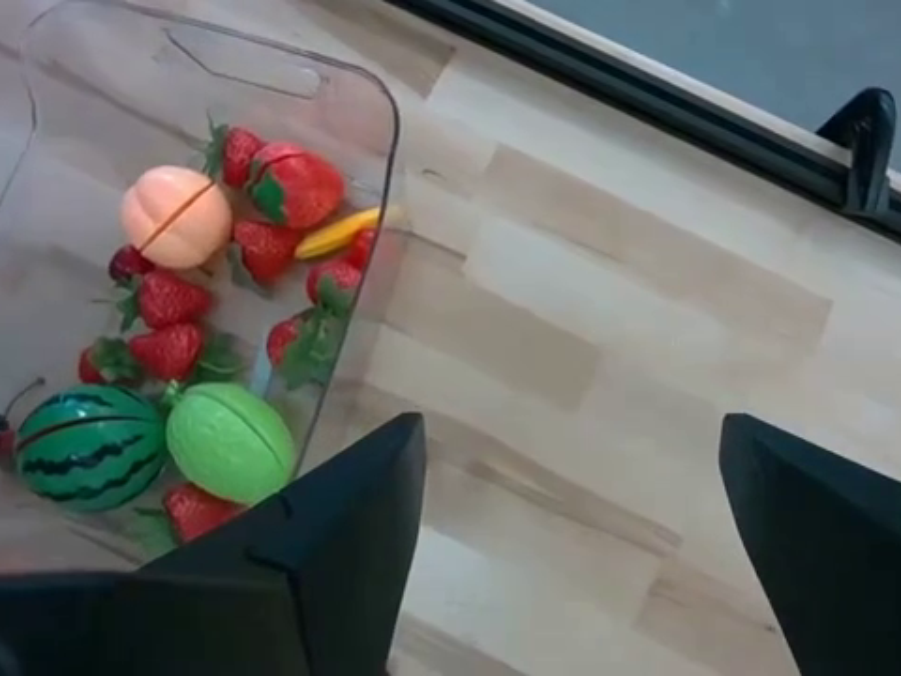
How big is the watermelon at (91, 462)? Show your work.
Physical size ≈ 6.0 cm
Endpoints: (91, 384), (91, 511)
Apparent size = 511 - 384 = 127 px
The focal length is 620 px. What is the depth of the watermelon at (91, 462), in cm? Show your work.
Distance = focal length × physical size / apparent size = 620 × 6.0 / 127 = 29.3 cm
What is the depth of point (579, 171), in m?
0.37
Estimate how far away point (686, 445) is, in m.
0.35
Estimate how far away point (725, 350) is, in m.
0.36
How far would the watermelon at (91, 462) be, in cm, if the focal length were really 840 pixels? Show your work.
Distance = focal length × physical size / apparent size = 840 × 6.0 / 127 = 39.7 cm
